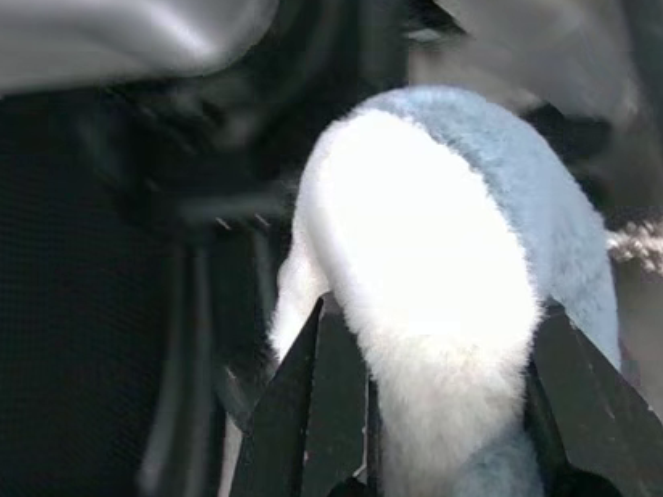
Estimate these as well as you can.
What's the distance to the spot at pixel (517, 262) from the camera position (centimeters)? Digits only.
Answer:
7.7
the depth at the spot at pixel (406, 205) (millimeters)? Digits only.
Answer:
80
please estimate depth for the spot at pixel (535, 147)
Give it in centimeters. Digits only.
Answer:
9.8
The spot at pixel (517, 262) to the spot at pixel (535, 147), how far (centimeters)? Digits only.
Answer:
2.9
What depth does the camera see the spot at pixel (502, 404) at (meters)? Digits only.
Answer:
0.075
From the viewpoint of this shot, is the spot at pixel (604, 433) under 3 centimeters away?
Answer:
No.
